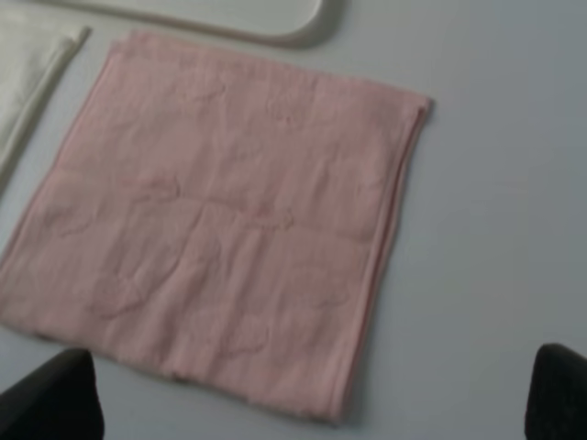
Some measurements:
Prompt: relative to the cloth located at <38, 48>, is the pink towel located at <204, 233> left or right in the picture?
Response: right

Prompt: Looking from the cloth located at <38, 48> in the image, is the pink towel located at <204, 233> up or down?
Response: down

